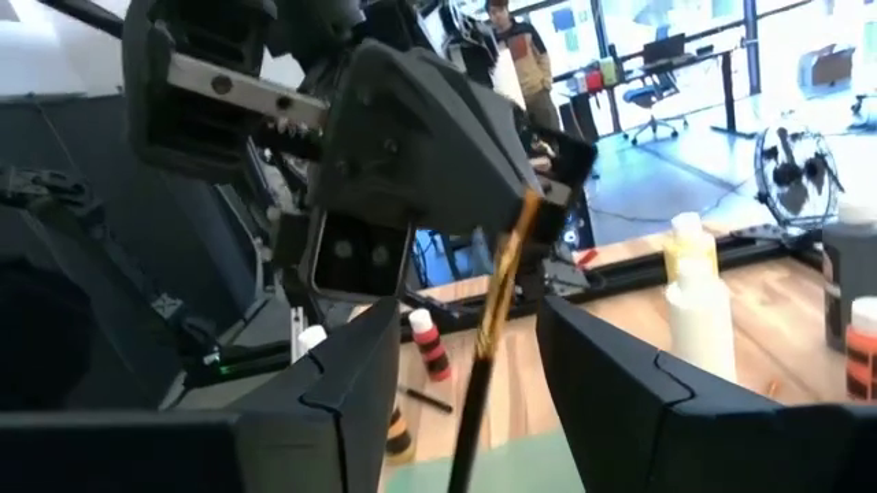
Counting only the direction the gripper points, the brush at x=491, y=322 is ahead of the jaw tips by 1 cm.
